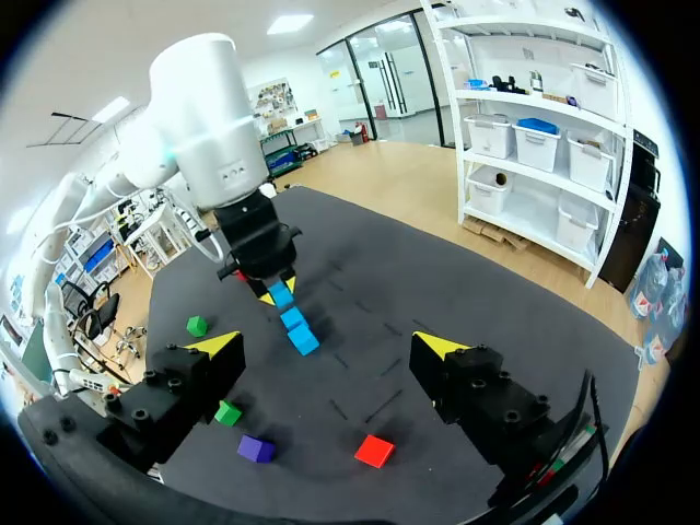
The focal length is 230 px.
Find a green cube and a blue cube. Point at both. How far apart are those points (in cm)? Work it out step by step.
Green cube: at (226, 415), depth: about 23.2 cm
Blue cube: at (302, 338), depth: about 30.9 cm
Difference in the image plane: about 14.2 cm
Depth difference = 30.9 - 23.2 = 7.7 cm
Distance = sqrt(difference in the image plane^2 + depth difference^2) = sqrt(14.2^2 + 7.7^2) = 16.2 cm
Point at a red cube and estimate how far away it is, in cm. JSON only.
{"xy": [375, 451], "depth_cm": 16.7}
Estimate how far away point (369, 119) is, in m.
3.847
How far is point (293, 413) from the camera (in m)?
0.246
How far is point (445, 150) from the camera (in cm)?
289.2
